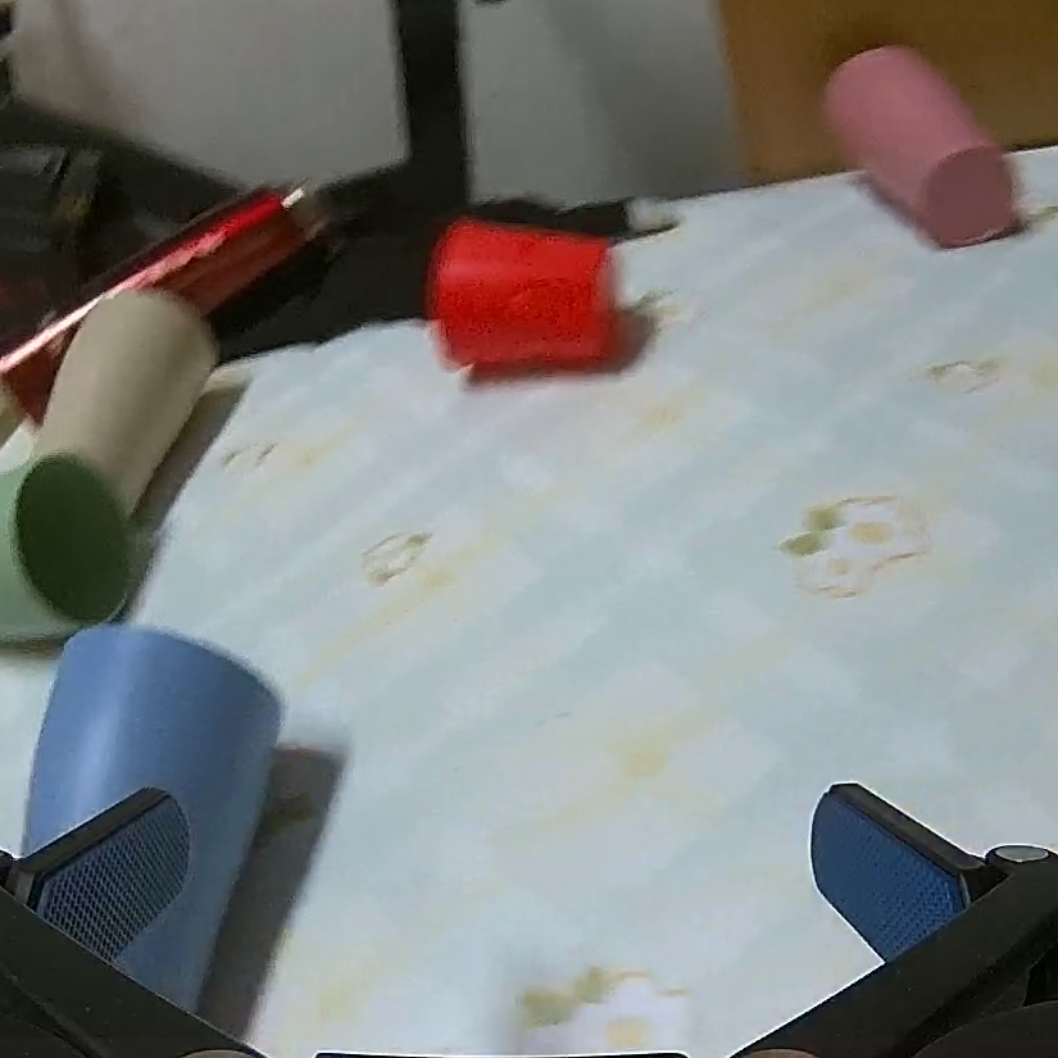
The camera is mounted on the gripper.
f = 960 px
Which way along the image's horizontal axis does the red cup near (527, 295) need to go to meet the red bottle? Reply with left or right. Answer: left
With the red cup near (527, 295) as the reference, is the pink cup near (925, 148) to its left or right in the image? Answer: right
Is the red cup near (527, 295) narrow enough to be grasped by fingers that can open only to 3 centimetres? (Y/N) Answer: N.
